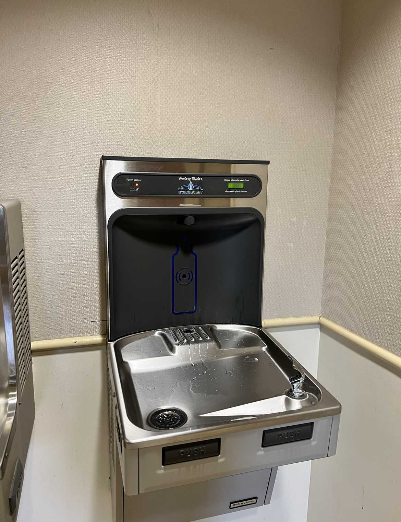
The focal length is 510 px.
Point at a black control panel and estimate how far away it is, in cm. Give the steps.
Location: (185, 185)
Edge pixels: (111, 185), (260, 186)
Size in pixels = sqrt((260 - 111)^2 + (186 - 185)^2) = 149 px
Physical size: about 39.4 cm
Depth = focal length * physical size / size in pixels = 510 * 39.4 / 149 = 134.9 cm
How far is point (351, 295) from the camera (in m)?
1.51
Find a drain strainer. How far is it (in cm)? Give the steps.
Location: (167, 418)
Edge pixels: (148, 420), (187, 417)
Size in pixels = sqrt((187 - 148)^2 + (420 - 417)^2) = 39 px
Physical size: about 8.9 cm
Depth = focal length * physical size / size in pixels = 510 * 8.9 / 39 = 116.4 cm
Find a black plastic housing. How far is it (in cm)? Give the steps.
Location: (184, 267)
Edge pixels: (109, 278), (262, 258)
Size in pixels = sqrt((262 - 109)^2 + (278 - 258)^2) = 154 px
Physical size: about 42.8 cm
Depth = focal length * physical size / size in pixels = 510 * 42.8 / 154 = 141.7 cm
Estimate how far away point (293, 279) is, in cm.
161.4
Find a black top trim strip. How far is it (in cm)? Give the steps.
Location: (178, 159)
Edge pixels: (101, 157), (269, 162)
Size in pixels = sqrt((269 - 101)^2 + (162 - 157)^2) = 168 px
Physical size: about 46.0 cm
Depth = focal length * physical size / size in pixels = 510 * 46.0 / 168 = 139.6 cm
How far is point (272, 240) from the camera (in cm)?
156.2
